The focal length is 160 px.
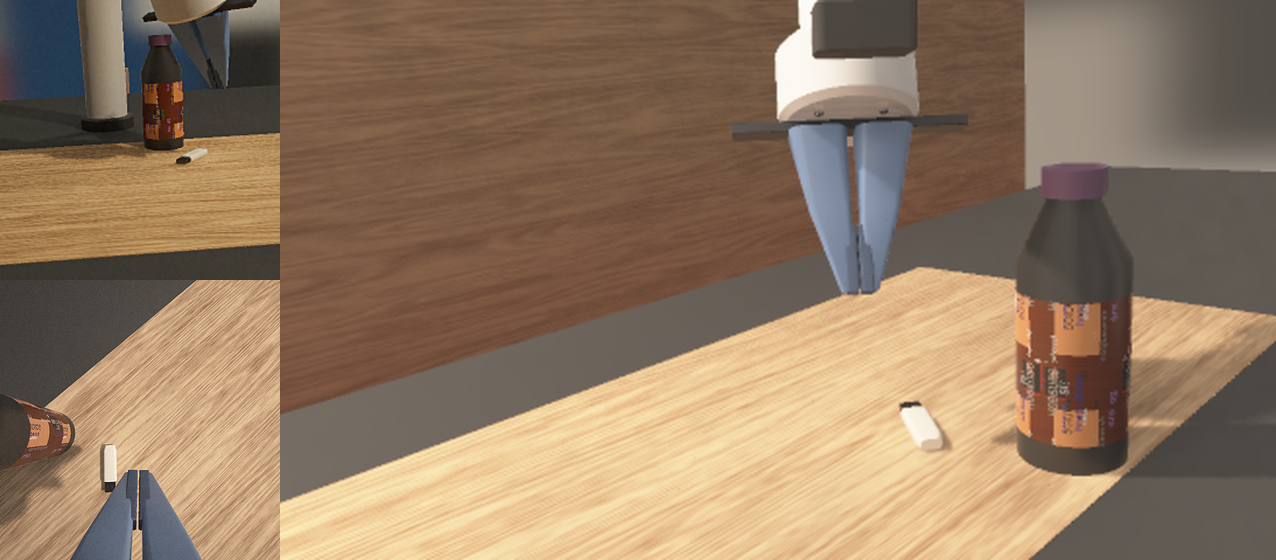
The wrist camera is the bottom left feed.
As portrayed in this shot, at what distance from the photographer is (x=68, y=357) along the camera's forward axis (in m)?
0.206

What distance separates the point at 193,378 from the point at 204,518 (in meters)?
0.171

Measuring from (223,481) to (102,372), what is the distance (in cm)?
20.1

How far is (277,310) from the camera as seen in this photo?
0.224 meters

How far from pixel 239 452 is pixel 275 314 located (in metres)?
0.195

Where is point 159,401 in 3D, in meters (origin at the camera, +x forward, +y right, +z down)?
(0.205, 0.024, -0.023)

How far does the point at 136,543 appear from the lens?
188mm

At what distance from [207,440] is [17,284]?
0.315 m

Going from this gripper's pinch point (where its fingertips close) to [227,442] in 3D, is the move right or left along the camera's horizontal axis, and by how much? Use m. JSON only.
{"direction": "right", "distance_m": 0.110}

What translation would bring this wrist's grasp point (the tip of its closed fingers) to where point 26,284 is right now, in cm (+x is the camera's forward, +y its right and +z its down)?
(10.0, -14.7, -21.4)

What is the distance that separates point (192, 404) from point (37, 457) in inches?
6.88

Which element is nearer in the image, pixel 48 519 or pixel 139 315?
pixel 48 519

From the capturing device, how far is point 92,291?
8.50 inches

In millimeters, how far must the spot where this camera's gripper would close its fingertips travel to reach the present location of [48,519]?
148

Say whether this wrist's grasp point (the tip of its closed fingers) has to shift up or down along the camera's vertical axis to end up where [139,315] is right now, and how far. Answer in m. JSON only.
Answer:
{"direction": "up", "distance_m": 0.175}

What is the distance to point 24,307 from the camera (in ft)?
0.689

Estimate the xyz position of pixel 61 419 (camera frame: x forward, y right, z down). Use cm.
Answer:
(16.8, -8.1, 0.0)

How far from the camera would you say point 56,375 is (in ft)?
0.668

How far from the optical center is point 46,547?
0.604 ft

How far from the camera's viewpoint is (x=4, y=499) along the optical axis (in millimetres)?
187

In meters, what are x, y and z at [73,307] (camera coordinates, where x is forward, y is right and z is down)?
(0.213, -0.087, -0.146)

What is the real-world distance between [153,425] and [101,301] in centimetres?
17.7

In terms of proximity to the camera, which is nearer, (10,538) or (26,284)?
(10,538)

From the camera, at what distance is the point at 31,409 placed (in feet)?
0.398
